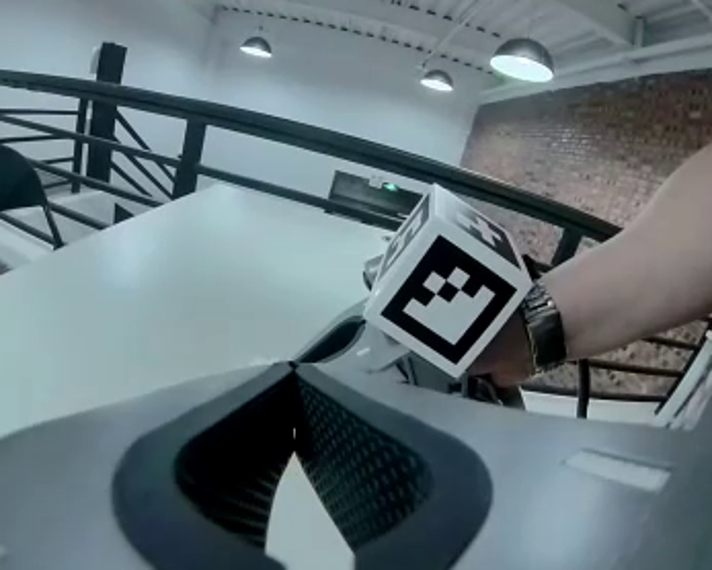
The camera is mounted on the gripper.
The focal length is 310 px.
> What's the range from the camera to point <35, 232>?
3.4 feet
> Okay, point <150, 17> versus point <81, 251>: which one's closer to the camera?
point <81, 251>
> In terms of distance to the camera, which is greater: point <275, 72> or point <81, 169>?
point <275, 72>
